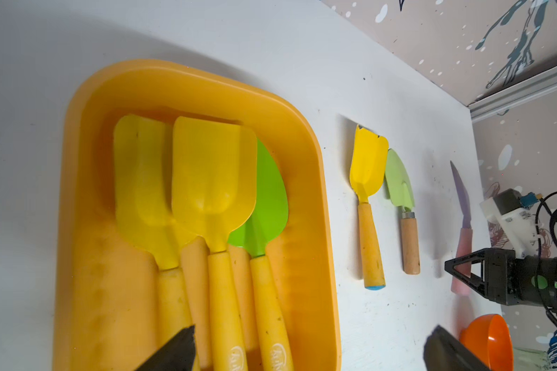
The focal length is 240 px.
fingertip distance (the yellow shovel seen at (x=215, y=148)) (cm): 15.7
